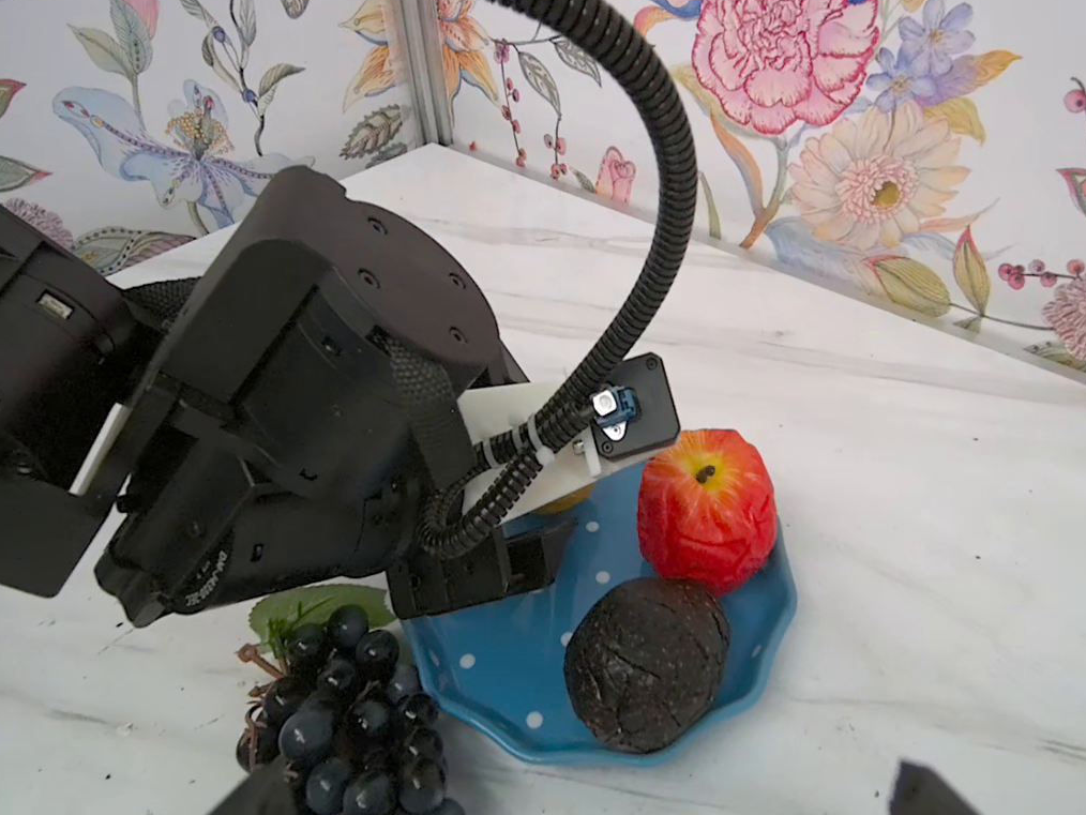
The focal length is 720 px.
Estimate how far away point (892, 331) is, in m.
0.541
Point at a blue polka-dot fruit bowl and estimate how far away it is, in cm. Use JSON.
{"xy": [487, 654], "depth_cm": 34.3}
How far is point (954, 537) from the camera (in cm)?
39.6
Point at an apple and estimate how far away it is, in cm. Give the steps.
Pixel: (709, 502)
Edge pixels: (637, 512), (775, 512)
Size in the image = 775 − 637 = 138 px
True size ≈ 6.3 cm
Distance from the camera = focal length × true size / size in the image = 720 × 6.3 / 138 = 32.9 cm
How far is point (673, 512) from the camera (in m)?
0.327
